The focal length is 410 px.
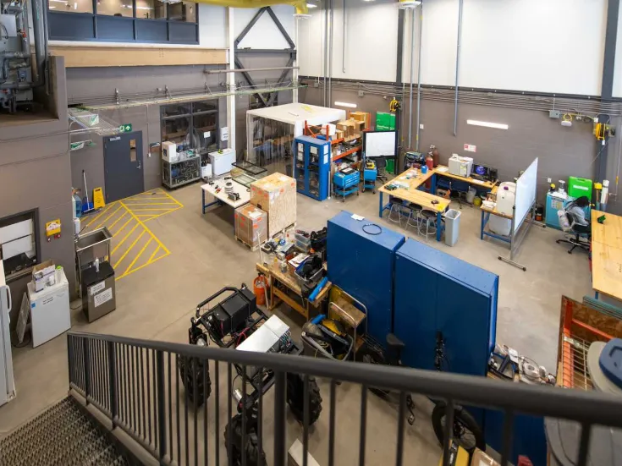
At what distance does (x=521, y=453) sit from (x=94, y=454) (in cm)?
399

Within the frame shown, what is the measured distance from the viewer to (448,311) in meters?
4.77

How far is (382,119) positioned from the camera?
537 inches

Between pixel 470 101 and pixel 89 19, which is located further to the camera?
pixel 470 101

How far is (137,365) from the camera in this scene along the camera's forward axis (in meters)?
3.02

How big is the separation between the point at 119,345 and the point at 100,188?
8.94 meters

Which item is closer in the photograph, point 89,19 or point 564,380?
point 564,380

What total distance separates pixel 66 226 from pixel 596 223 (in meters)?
9.83

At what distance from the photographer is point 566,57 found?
9.75 metres

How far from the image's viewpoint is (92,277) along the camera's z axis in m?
6.65

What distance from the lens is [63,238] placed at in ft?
22.3

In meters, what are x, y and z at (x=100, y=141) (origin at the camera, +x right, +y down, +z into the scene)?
(-5.56, -2.41, 10.71)

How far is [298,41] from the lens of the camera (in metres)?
15.7

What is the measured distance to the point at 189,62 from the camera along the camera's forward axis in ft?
39.8

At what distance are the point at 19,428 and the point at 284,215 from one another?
638 cm

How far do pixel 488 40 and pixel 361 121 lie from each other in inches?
162

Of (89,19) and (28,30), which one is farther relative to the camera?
(89,19)

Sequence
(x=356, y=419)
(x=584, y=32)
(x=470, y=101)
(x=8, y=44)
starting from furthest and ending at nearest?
(x=470, y=101)
(x=584, y=32)
(x=8, y=44)
(x=356, y=419)

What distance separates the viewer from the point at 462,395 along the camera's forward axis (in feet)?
3.20

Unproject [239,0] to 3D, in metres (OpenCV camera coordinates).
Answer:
(-1.89, -6.18, 10.91)

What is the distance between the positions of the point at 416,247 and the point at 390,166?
9.16 m

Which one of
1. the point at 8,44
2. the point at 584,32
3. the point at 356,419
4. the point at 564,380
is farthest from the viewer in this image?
the point at 584,32

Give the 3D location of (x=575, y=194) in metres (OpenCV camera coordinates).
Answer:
(6.23, -0.92, 9.98)
